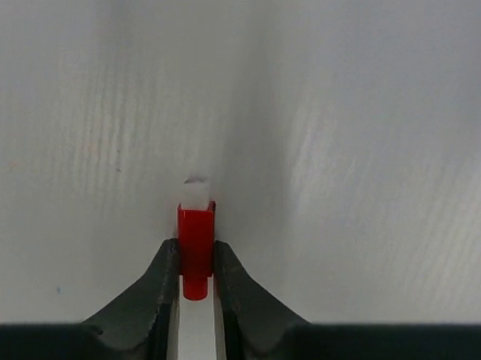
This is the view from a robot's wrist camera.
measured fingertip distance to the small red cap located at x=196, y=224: 1.3 cm
